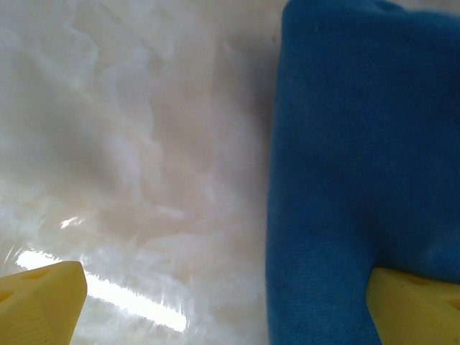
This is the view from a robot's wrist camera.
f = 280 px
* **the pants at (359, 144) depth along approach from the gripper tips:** 0.7 inches
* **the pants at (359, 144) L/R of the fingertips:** right
